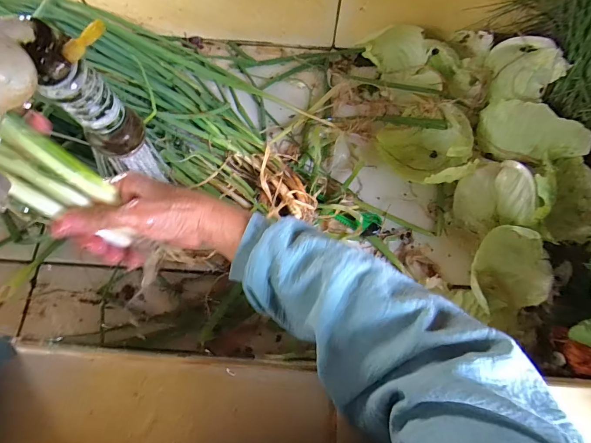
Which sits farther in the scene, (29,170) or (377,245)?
(377,245)

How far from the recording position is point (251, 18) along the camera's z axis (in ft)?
1.751

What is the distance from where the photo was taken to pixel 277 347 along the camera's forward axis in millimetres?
438

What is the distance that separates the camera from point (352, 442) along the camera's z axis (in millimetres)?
267

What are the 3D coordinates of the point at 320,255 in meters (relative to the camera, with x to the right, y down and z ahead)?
(0.020, 0.027, 0.270)

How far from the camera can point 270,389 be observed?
28.8 centimetres

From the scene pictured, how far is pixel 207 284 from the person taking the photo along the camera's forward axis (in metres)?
0.458

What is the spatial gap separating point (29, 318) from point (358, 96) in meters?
0.567

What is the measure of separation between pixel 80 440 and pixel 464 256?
1.541 ft

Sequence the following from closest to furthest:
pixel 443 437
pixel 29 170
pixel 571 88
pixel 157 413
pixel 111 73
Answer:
pixel 443 437 → pixel 29 170 → pixel 157 413 → pixel 571 88 → pixel 111 73

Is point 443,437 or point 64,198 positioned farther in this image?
point 64,198

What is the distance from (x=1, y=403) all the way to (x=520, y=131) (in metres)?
0.608

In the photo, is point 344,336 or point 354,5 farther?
point 354,5

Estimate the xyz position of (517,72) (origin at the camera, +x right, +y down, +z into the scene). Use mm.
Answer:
(298, -200, 454)

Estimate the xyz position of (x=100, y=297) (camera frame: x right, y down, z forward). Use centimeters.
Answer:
(-25.9, 10.0, 44.8)

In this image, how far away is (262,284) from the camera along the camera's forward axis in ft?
0.904

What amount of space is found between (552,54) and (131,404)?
61.7 cm

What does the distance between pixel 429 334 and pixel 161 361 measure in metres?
0.223

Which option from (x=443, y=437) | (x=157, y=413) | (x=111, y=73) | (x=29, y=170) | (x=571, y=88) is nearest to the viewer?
(x=443, y=437)

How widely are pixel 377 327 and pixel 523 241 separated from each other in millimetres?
298

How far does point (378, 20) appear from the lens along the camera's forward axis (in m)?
0.528

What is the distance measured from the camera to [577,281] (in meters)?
0.428

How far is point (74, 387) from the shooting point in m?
0.278
